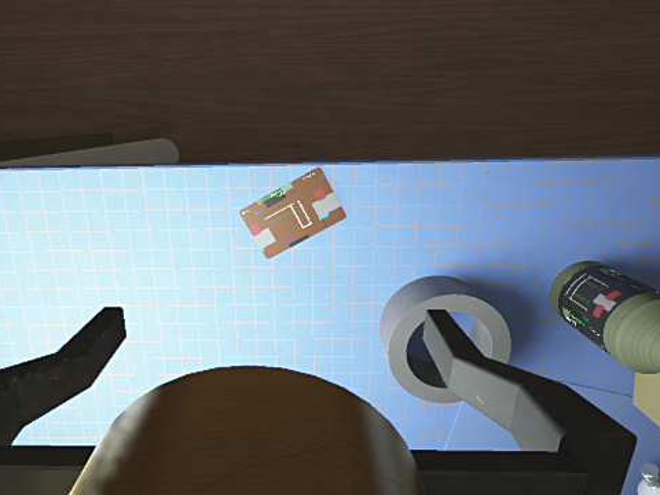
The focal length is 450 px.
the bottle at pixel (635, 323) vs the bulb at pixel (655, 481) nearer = bottle
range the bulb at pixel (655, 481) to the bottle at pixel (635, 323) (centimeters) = 24.9
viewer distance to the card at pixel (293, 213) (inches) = 16.2
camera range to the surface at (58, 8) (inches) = 44.1
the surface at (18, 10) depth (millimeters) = 1113
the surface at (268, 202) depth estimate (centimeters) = 40.6
